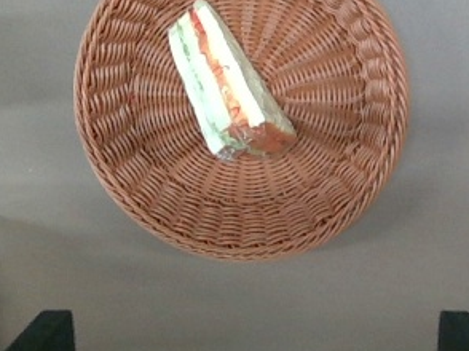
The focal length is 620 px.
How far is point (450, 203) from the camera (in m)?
0.609
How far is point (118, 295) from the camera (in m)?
0.639
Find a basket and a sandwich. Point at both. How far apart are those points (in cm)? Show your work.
Basket: at (335, 171), depth ≈ 58.6 cm
Sandwich: at (227, 83), depth ≈ 49.2 cm
Gap in the image plane ≈ 11.9 cm
Depth gap = 58.6 − 49.2 = 9.4 cm
Total distance = √(gap in the image plane² + depth gap²) = √(11.9² + 9.4²) = 15.2 cm
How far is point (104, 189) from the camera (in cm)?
61.6
